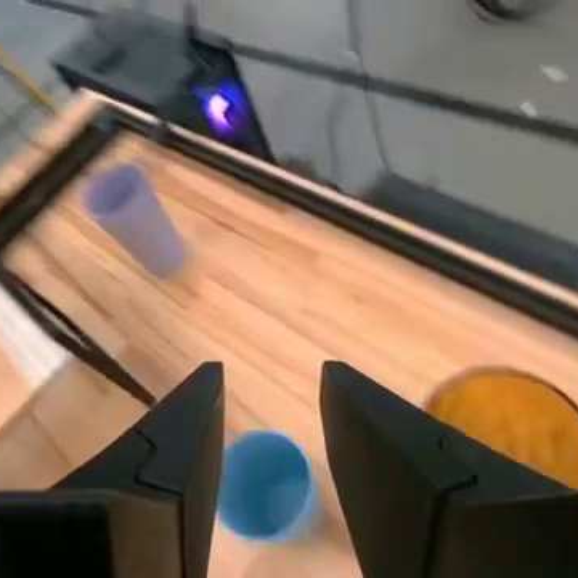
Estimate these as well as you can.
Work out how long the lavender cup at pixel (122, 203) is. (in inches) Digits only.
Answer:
5.6
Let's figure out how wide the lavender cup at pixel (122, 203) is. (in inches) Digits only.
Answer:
2.5
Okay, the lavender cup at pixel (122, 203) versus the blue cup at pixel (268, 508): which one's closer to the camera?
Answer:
blue cup
